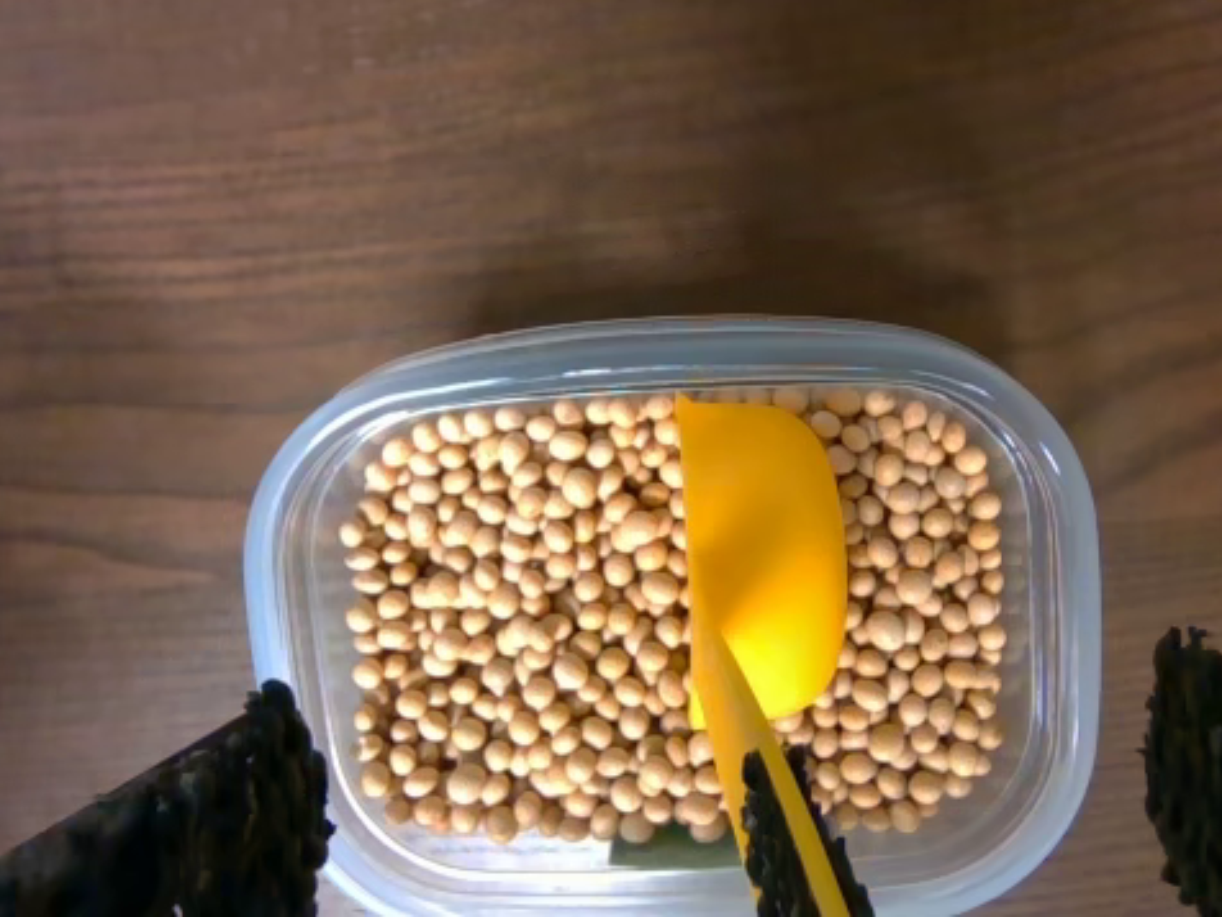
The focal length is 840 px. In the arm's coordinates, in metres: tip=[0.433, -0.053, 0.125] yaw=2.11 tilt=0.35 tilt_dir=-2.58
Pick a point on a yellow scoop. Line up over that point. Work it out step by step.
Yellow scoop: pixel (761, 494)
Spot straight below the gripper: (708, 641)
Offset right in the picture ≈ 0.009 m
Offset up in the picture ≈ 0.024 m
Picture right, in the arm's axes = (cos(yaw), sin(yaw)) = (cos(2.11), sin(2.11)) = (-0.513, 0.858)
Picture up, in the arm's axes = (-sin(yaw), cos(yaw)) = (-0.858, -0.513)
Move = offset right * picture right + offset up * picture up = 0.009 * (-0.513, 0.858) + 0.024 * (-0.858, -0.513) = (-0.025, -0.005) m
Goal = tip + move = (0.433, -0.053) + (-0.025, -0.005) = (0.408, -0.058) m
Distance to move = sqrt((-0.025)^2 + (-0.005)^2) = 0.025 m
Already lined up (within 0.02 m)? 0.025 >= 0.02, so no
